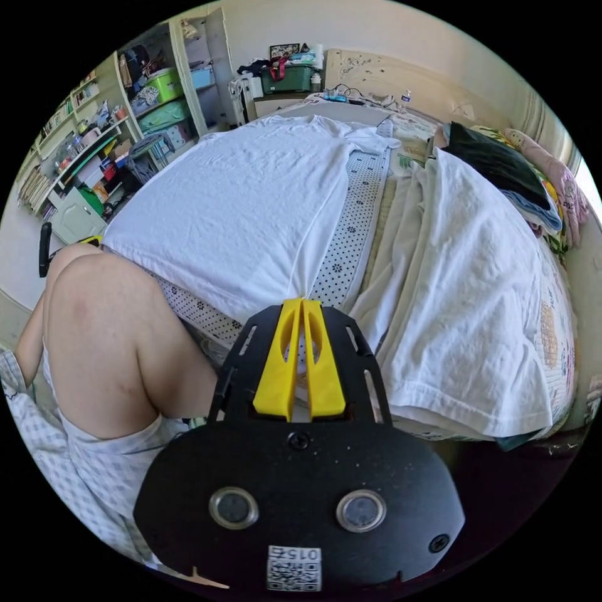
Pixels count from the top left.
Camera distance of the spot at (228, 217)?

The depth of the spot at (228, 217) is 351 millimetres.

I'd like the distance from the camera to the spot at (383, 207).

The spot at (383, 207) appears at a camera distance of 369 millimetres.

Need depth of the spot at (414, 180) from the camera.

The camera's distance to the spot at (414, 180) comes out to 329 millimetres.

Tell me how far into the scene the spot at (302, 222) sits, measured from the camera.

The scene depth at the spot at (302, 222) is 338 millimetres.

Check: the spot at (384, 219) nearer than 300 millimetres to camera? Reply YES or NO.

NO.

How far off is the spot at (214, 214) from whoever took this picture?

The scene depth at the spot at (214, 214) is 358 millimetres.

